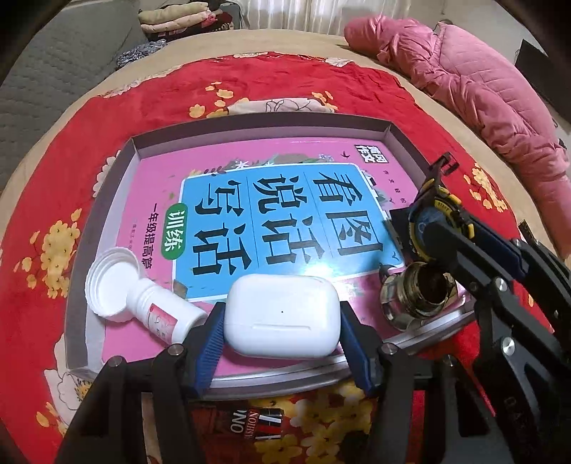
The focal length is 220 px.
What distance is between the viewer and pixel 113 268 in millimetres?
119

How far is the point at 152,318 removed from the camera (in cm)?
9.5

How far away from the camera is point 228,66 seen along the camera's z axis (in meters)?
0.33

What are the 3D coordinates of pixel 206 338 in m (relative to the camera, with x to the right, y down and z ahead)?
(-0.032, 0.037, 0.083)

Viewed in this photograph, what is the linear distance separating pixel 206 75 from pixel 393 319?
46.5 centimetres

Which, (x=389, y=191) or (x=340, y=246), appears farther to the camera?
(x=389, y=191)

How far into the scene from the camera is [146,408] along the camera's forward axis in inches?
3.65

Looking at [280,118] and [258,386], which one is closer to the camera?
[258,386]

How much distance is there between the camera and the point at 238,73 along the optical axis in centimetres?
29.3

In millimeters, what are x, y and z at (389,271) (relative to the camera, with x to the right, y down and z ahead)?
(78, 16, 146)

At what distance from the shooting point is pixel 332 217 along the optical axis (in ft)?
0.54

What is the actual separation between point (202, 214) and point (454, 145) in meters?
0.43

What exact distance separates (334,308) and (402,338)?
0.217 ft

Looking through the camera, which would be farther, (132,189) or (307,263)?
(132,189)

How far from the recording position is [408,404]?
46 mm

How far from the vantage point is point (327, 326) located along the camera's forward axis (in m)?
0.10

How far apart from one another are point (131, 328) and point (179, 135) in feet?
0.62

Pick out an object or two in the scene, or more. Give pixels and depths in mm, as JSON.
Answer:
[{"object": "earbud case", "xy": [282, 316], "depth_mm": 99}, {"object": "book", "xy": [286, 214], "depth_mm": 163}, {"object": "white bottle", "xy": [164, 303], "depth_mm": 102}]
